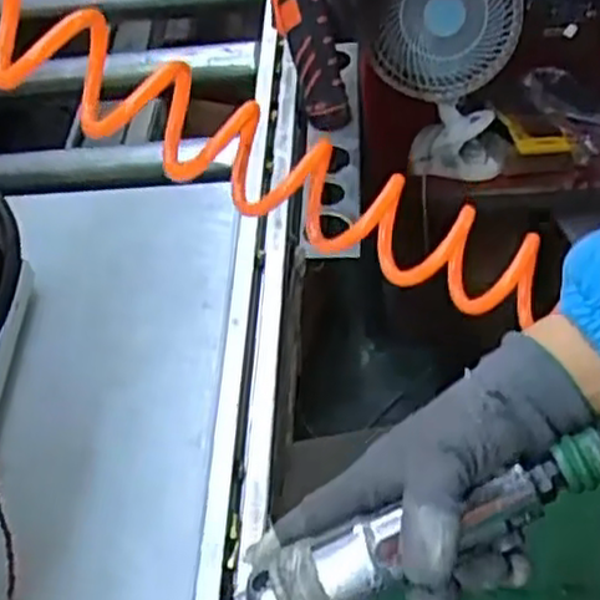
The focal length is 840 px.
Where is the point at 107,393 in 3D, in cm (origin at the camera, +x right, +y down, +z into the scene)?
(-13.6, 6.5, 60.2)

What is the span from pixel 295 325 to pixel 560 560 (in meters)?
0.277

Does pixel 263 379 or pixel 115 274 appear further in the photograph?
pixel 115 274

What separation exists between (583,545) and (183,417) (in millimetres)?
268

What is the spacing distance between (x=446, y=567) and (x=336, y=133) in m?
0.486

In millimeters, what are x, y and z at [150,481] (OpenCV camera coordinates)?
(-98, 118, 561)

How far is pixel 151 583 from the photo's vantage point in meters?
0.526

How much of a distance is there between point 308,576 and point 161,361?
0.257 m

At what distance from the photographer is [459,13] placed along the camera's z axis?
104.5cm

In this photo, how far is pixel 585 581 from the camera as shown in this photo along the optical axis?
477 millimetres

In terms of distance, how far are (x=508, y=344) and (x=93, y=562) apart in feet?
0.962

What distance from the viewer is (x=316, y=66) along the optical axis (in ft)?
2.468

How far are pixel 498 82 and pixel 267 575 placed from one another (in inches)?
36.15

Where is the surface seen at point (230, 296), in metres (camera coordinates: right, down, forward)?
(-0.052, -0.003, 0.641)

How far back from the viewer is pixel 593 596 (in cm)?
46.4

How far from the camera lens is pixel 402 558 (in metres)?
0.373

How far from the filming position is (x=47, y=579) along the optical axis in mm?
524

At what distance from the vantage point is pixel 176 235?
2.237 ft

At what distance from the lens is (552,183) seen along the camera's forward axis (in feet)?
3.852
